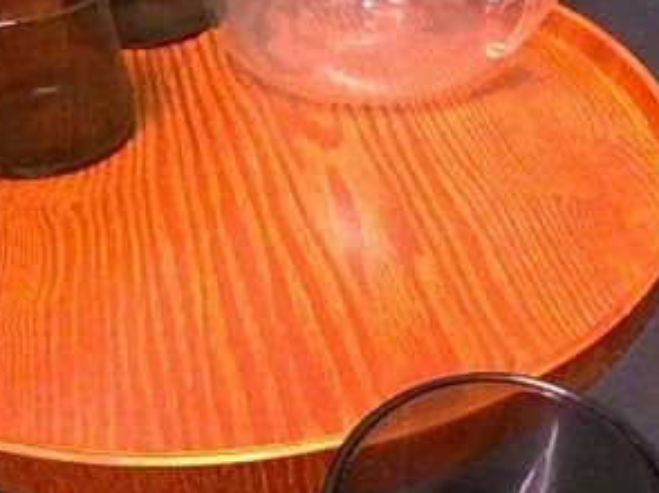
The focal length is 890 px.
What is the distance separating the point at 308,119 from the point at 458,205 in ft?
0.27

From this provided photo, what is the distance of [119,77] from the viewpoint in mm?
343

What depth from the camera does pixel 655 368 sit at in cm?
25.3

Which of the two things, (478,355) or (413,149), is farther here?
(413,149)

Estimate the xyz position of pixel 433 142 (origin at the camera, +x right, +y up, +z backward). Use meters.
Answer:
(0.041, 0.041, -0.346)

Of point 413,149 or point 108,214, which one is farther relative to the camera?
point 413,149

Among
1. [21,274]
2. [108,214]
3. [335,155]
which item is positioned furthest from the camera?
[335,155]

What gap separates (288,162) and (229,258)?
59 mm

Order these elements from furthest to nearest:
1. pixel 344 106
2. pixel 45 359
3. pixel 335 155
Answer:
1. pixel 344 106
2. pixel 335 155
3. pixel 45 359

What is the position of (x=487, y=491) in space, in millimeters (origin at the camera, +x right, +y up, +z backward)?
(36, -56, -196)

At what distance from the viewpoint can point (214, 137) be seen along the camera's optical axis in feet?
1.16

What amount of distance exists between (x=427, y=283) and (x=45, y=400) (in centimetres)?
11.5

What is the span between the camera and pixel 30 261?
0.980 feet

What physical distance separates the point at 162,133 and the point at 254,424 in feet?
0.51

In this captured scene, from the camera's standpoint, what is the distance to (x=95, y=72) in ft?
1.07

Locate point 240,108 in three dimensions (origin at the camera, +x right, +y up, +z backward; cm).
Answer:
(-3.5, 5.6, -37.2)

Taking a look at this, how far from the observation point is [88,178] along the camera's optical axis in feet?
1.10

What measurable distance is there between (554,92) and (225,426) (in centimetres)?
21.6

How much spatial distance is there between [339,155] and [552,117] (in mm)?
92

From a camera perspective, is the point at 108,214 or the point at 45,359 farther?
the point at 108,214

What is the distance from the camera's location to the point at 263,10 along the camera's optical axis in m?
0.35

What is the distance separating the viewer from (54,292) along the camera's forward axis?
286 mm

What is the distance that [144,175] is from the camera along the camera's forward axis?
335mm
